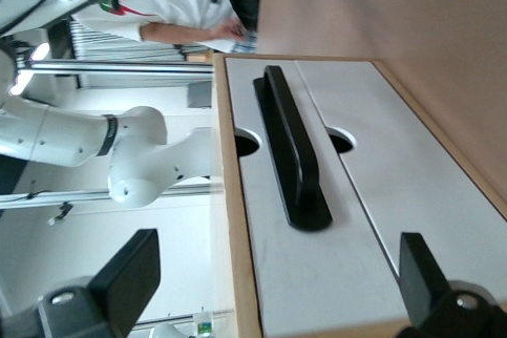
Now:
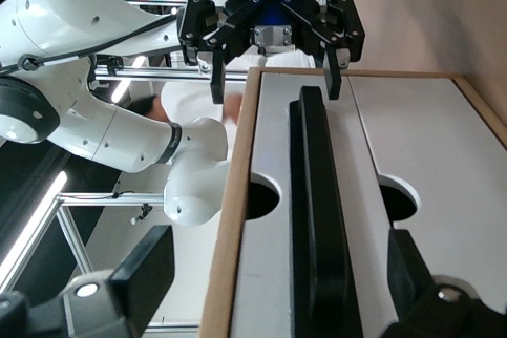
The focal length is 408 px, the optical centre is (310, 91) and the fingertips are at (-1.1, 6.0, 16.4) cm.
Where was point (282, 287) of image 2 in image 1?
[274, 193]
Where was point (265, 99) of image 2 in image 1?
[232, 77]
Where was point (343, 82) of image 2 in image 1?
[290, 64]
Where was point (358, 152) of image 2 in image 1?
[309, 112]
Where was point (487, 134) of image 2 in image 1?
[398, 99]
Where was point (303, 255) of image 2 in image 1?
[289, 172]
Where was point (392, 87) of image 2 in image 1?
[327, 67]
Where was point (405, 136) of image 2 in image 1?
[341, 101]
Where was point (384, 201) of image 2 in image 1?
[332, 142]
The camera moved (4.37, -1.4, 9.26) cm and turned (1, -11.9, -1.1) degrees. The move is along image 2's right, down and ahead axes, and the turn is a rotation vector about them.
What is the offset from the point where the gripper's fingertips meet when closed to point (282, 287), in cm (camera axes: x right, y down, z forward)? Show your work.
In image 1: (274, 193)
Lens distortion: small
Without the rotation = (274, 193) rotated by (-1, 11.9, 1.1) degrees = (357, 201)
Shift in y = 201 − 287 = -86 px
Pixels from centre = 201 − 91 = 110 px
Depth = (focal length × move down − pixels from centre × move ahead) / shift = (408 × (-1.4) − 110 × 9.26) / (-86) = (-571.2 − 1018.6) / (-86) = -1589.8 / (-86) = 18.5 cm
Right of the camera = (x − centre x) × depth / focal length = (282 − 310) × 18.5 / 408 = -1.3 cm
Down from the camera = (y − centre y) × depth / focal length = (287 − 91) × 18.5 / 408 = 8.9 cm
From the fingertips = (right, down, depth) − fingertips = (-1.3, 8.9, 18.5) − (-1.1, 6.0, 16.4) = (-0.2, 2.9, 2.1) cm
Between the fingers? no
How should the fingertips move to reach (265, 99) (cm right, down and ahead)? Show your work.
In image 1: (232, 77)
Lens distortion: small
Without the rotation = (232, 77) rotated by (-1, 11.9, 1.1) degrees = (318, 84)
Shift in x = 318 − 265 = 53 px
Pixels from centre = 318 − 310 = 8 px
Depth = (focal length × move right − pixels from centre × move ahead) / shift = (408 × 4.37 − 8 × 9.26) / 53 = (1782.96 − 74.08) / 53 = 1708.88 / 53 = 32.2 cm
Right of the camera = (x − centre x) × depth / focal length = (265 − 310) × 32.2 / 408 = -3.6 cm
Down from the camera = (y − centre y) × depth / focal length = (99 − 91) × 32.2 / 408 = 0.6 cm
From the fingertips = (right, down, depth) − fingertips = (-3.6, 0.6, 32.2) − (-1.1, 6.0, 16.4) = (-2.5, -5.4, 15.8) cm
Between the fingers? no
